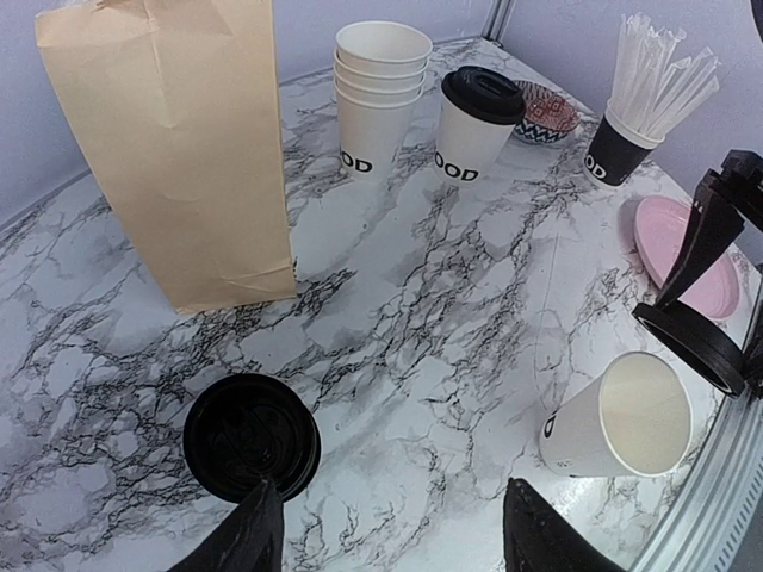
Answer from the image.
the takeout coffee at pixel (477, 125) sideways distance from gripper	8.2 cm to the right
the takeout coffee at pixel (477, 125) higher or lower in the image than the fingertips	higher
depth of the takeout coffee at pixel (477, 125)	35.6 cm
